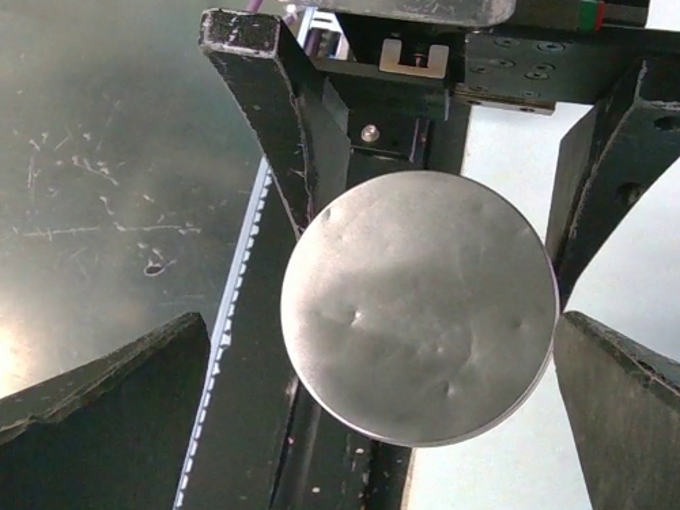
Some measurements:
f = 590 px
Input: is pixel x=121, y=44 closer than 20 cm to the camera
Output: Nope.
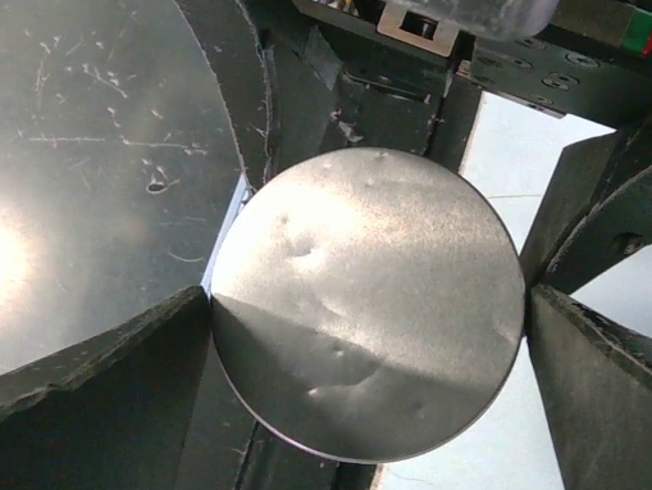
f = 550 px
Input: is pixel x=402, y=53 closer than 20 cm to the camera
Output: Yep.
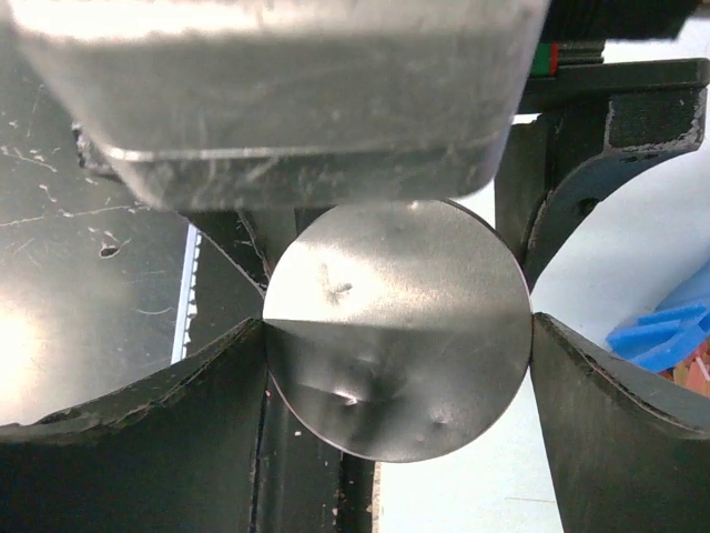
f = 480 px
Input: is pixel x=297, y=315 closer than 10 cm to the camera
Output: Nope.
